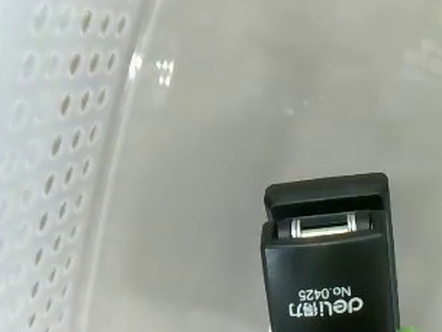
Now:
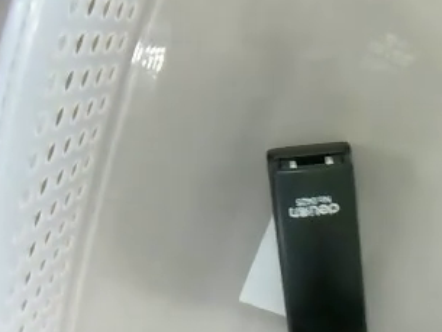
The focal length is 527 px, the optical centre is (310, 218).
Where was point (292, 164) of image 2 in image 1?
moved
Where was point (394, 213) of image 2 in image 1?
[437, 250]
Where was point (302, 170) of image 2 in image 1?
moved
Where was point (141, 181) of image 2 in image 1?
[144, 221]
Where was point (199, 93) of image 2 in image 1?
[205, 118]
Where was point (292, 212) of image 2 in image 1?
moved
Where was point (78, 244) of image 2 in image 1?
[78, 291]
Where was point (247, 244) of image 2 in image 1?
hidden
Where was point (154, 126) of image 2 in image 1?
[155, 158]
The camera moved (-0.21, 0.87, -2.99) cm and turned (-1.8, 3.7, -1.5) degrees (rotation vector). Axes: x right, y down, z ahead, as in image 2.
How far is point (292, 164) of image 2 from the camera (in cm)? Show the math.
Same point in image 1: it moved, so can't triangulate
Depth by eye ≈ 17.5 cm
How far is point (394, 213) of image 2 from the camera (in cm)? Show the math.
Same point in image 1: (437, 250)
Lens distortion: small
Without the rotation = (437, 250) rotated by (1.8, -3.7, 1.5) degrees = (401, 236)
Shift in y = 236 - 213 = 23 px
Pixels from centre = 236 - 218 = 18 px
Depth = (focal length × move down - pixels from centre × move ahead) / shift = (527 × 0.87 - 18 × (-2.99)) / 23 = (458.49 - (-53.82)) / 23 = 512.31 / 23 = 22.3 cm
